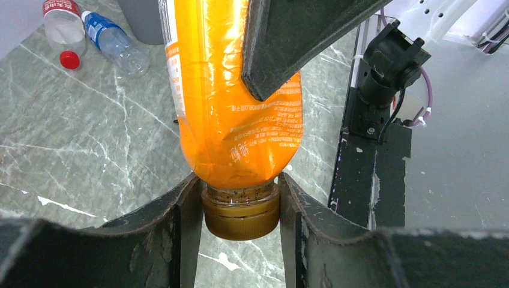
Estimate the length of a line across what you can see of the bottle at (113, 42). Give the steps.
Actual size ≈ 6.1 cm
Opposite edges: (103, 53), (124, 32)
Apparent size = √((124 − 103)² + (53 − 32)²) = 30 px
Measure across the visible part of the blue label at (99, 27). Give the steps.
Actual size ≈ 5.5 cm
Opposite edges: (88, 36), (110, 20)
Apparent size = √((110 − 88)² + (36 − 20)²) = 27 px
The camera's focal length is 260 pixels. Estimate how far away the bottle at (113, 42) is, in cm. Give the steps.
Distance = focal length × actual size ÷ apparent size = 260 × 6.1 ÷ 30 = 52.9 cm
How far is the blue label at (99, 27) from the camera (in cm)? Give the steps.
Distance = focal length × actual size ÷ apparent size = 260 × 5.5 ÷ 27 = 53.0 cm
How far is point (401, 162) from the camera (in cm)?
44.6
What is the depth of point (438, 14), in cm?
35.4
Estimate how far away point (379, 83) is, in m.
0.454
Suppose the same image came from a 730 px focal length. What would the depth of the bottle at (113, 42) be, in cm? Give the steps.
Distance = focal length × actual size ÷ apparent size = 730 × 6.1 ÷ 30 = 148.4 cm
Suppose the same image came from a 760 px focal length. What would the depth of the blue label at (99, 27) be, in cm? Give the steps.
Distance = focal length × actual size ÷ apparent size = 760 × 5.5 ÷ 27 = 154.8 cm
